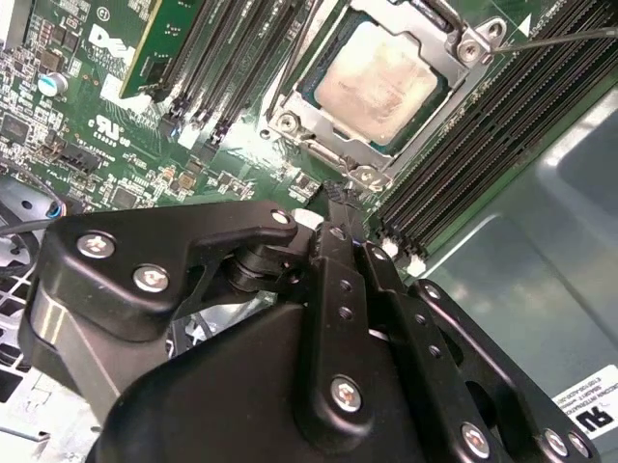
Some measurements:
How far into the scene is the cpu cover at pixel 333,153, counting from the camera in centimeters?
18 centimetres
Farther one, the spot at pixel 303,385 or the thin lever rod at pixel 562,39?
the thin lever rod at pixel 562,39
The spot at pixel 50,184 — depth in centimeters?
20 centimetres
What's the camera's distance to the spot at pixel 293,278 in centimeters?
11 centimetres
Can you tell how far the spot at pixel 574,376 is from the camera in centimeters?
13 centimetres
